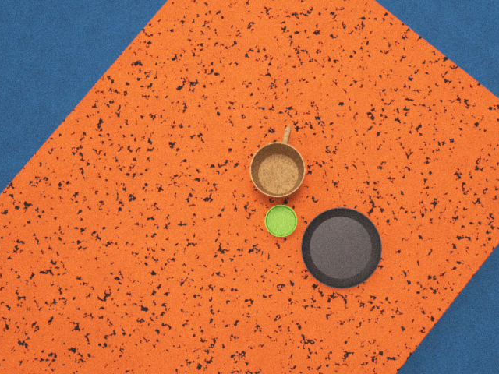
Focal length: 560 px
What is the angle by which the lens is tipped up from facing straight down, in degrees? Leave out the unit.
6
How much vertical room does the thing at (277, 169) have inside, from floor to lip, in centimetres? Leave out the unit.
7
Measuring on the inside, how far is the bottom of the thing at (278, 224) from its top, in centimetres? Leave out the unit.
2
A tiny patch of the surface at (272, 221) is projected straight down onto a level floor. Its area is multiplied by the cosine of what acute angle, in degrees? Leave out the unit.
0
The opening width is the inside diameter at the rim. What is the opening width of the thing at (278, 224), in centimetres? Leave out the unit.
5
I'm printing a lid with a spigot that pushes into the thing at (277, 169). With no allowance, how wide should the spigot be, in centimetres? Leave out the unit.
9
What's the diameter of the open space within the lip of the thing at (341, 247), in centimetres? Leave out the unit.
14
